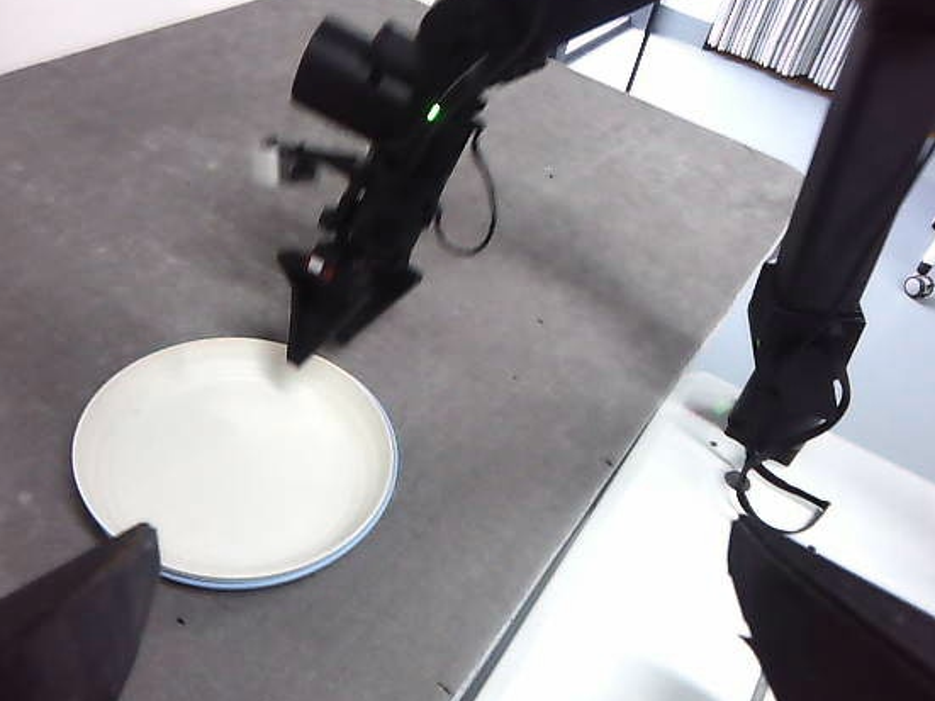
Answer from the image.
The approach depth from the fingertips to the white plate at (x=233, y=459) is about 37.4 cm.
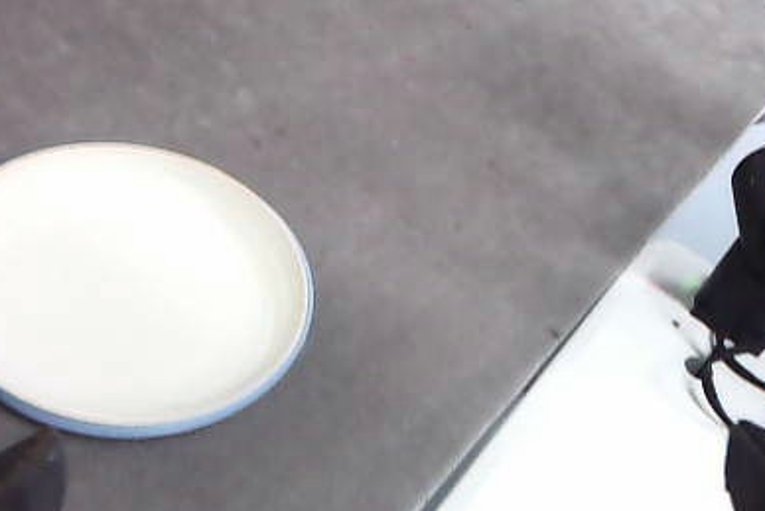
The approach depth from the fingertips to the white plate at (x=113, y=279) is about 38.4 cm.
